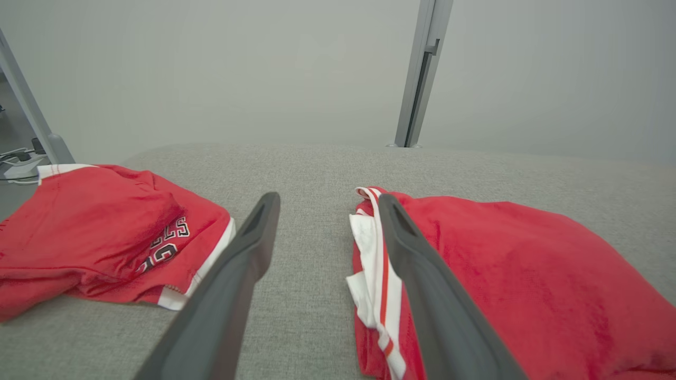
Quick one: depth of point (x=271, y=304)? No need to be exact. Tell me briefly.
Estimated at 181mm.

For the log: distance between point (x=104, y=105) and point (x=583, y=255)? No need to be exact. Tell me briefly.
Roughly 990mm in a straight line.

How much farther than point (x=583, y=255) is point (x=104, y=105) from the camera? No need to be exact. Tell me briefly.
Around 505mm deeper.

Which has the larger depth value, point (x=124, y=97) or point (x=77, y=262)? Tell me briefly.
The more distant is point (x=124, y=97).

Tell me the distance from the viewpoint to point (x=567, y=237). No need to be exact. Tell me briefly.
That's 189mm.

